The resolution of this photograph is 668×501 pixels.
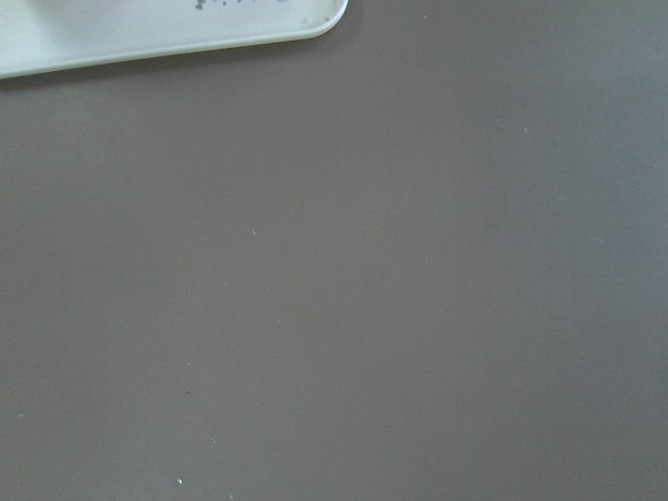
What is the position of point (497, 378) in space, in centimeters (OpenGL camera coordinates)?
(11.2, -8.6, -33.4)

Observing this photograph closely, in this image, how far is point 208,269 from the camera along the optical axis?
34.9 cm

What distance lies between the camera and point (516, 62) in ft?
1.154

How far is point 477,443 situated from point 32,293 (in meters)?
0.333

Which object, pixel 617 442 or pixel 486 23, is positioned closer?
pixel 617 442

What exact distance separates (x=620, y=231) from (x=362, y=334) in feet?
0.638

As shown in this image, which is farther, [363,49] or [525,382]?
[363,49]

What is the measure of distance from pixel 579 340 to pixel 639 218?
0.096 m

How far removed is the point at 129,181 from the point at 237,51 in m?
0.124

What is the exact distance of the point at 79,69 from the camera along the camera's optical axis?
36.4 centimetres

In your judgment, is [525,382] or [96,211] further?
[96,211]

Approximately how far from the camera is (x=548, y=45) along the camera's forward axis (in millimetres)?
352

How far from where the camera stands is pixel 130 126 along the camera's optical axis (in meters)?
0.359

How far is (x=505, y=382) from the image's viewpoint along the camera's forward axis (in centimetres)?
33.4

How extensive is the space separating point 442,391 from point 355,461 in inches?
3.01

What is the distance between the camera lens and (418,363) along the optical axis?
33.7 centimetres

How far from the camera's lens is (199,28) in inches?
14.08

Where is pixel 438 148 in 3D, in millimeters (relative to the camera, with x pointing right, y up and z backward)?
(75, 75, -349)

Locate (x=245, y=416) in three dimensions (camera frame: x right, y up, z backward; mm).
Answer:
(-62, -114, -339)

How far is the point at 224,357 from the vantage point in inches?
13.51

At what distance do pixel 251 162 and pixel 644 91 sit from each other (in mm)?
287
